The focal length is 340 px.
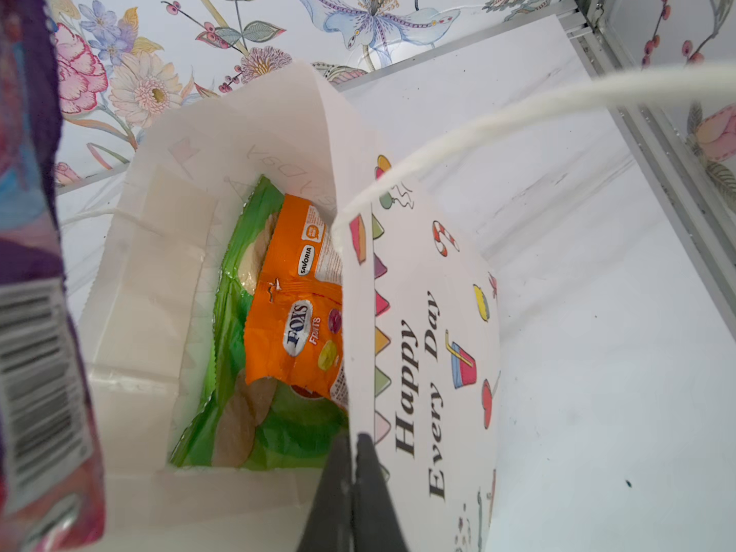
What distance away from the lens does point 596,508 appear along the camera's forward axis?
292 millimetres

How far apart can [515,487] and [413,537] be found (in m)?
0.243

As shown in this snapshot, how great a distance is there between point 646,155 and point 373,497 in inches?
18.13

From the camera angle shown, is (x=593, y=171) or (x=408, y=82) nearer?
(x=593, y=171)

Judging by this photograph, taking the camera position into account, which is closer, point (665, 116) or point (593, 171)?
point (593, 171)

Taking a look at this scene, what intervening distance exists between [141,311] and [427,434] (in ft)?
0.496

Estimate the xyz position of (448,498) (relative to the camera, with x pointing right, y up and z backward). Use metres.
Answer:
(0.031, -0.080, -0.139)

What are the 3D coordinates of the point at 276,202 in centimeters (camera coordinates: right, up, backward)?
(-6.8, 5.0, -24.6)

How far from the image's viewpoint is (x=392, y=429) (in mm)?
105

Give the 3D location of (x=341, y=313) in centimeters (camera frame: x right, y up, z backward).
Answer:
(-1.9, -2.3, -23.0)

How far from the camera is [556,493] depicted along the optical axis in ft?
0.985

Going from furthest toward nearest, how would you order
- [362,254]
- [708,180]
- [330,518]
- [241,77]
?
[241,77] → [708,180] → [362,254] → [330,518]

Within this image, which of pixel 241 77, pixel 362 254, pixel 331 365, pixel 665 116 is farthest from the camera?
pixel 241 77

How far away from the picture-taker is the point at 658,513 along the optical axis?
0.928 feet

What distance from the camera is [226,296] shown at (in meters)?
0.215

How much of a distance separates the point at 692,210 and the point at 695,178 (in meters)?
0.055

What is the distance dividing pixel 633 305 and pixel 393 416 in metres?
0.322

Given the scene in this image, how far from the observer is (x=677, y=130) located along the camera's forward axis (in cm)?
41.5

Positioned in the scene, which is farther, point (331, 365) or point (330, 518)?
point (331, 365)

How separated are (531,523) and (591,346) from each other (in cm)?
14.9

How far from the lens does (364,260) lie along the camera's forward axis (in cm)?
10.9

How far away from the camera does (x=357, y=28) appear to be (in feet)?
1.585

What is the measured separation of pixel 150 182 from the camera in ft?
0.606
